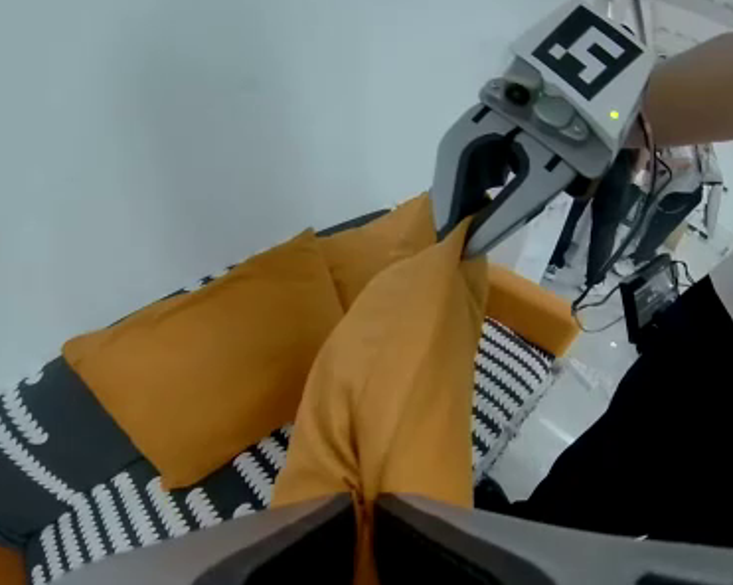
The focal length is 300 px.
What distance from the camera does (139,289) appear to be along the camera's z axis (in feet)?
1.83

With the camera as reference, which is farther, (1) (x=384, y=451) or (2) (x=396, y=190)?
(2) (x=396, y=190)

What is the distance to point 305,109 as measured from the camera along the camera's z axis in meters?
0.69

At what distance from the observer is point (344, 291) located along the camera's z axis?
0.70 m

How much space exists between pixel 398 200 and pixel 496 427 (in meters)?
0.81

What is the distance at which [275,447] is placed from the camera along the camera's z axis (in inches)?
23.48

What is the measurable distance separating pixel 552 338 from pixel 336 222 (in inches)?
30.57

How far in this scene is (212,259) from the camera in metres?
0.67

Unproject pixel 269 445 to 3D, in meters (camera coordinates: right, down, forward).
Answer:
(-0.224, 0.346, 0.598)

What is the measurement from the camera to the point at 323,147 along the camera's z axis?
768 millimetres

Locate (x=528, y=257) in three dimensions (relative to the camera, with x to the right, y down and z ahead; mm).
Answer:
(753, -181, 1314)

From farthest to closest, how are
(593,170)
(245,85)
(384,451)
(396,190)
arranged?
(396,190) → (245,85) → (593,170) → (384,451)

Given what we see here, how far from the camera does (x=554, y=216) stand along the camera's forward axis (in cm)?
124.7

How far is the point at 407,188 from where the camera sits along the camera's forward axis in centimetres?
109.1

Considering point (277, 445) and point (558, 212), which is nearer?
point (277, 445)

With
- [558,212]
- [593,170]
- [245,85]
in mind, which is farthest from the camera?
[558,212]

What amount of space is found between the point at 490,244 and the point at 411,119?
93.1 centimetres

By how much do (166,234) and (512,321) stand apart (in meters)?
1.01

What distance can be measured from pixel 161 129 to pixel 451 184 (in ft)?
1.89

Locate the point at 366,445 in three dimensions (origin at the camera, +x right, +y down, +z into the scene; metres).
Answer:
(0.000, 0.060, 0.106)

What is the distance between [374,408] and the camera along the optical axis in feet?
0.38

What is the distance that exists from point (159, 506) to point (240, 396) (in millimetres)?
343

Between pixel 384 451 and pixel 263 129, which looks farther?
pixel 263 129
